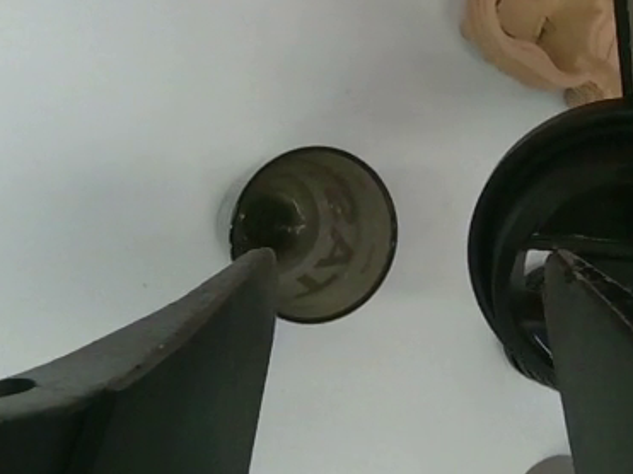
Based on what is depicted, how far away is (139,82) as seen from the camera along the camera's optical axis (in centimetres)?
39.2

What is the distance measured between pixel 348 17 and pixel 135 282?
0.691 feet

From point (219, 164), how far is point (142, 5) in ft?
0.328

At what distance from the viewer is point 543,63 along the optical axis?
412mm

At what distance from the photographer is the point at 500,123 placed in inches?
18.82

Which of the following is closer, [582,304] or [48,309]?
[582,304]

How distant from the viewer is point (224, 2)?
15.88 inches

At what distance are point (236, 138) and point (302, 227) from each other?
0.068 meters

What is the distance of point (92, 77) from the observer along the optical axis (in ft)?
1.258

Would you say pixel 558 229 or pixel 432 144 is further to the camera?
pixel 432 144

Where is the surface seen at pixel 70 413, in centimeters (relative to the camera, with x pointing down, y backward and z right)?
(1.6, -6.8, -2.3)

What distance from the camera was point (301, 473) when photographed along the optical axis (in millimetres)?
447

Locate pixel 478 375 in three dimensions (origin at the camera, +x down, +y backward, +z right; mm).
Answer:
(102, -489, 120)

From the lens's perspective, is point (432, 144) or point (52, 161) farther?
point (432, 144)

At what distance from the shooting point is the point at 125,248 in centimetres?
39.8

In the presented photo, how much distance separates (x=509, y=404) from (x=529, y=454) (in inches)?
1.86

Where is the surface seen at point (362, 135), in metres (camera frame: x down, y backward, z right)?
(-0.068, -0.441, 0.031)

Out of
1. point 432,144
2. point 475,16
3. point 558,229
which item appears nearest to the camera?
point 558,229

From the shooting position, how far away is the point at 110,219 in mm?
394

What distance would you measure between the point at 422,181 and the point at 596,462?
0.362 metres

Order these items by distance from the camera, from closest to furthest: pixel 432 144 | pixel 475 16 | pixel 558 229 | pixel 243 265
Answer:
pixel 243 265 < pixel 558 229 < pixel 475 16 < pixel 432 144

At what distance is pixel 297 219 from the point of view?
0.423 metres
